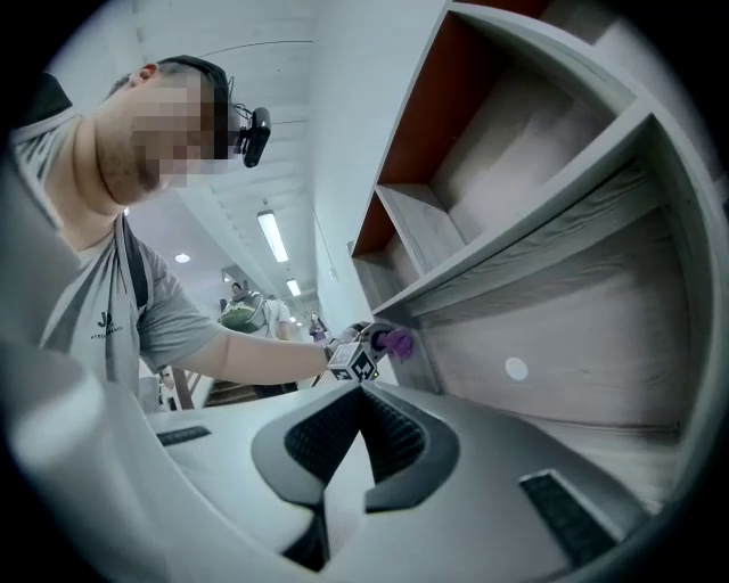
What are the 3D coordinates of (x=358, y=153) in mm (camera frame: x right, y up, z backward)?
(-27, 559, -594)

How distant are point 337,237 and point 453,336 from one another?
1.058 m

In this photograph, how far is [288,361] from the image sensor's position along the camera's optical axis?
34.9cm

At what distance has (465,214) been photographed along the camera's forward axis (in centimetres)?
28.1

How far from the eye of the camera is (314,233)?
2.156m

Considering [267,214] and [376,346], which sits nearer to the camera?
[376,346]

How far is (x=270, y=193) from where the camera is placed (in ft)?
5.732

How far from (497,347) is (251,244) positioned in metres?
3.053

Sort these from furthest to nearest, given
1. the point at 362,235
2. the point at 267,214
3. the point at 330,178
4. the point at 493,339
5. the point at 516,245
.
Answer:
the point at 267,214 → the point at 330,178 → the point at 362,235 → the point at 493,339 → the point at 516,245

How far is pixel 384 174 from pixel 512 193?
224 mm

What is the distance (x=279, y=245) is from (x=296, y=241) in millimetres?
558

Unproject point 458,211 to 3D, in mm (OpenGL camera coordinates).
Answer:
(181, 152, -292)

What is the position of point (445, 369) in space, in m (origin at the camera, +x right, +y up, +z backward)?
(0.232, -0.228, -0.440)

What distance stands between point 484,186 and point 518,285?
172 mm

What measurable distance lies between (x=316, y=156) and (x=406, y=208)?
1351 mm

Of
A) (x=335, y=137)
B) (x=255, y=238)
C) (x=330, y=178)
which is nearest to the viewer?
(x=335, y=137)

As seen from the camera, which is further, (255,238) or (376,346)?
(255,238)

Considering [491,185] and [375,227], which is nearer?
[491,185]

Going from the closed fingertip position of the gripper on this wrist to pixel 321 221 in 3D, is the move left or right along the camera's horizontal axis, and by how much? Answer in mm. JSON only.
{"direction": "left", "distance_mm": 410}

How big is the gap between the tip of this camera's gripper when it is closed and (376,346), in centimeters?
31.1

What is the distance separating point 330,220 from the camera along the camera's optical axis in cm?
125.0

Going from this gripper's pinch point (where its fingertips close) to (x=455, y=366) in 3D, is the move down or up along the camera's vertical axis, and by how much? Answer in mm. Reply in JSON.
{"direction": "down", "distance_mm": 147}

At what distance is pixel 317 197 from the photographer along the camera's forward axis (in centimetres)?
148.5

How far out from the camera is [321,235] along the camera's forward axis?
1743mm

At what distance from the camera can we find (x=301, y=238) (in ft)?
8.871

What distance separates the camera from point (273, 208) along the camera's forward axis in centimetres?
197.7

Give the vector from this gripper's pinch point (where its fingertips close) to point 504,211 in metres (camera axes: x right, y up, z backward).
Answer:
(0.225, 0.177, -0.106)
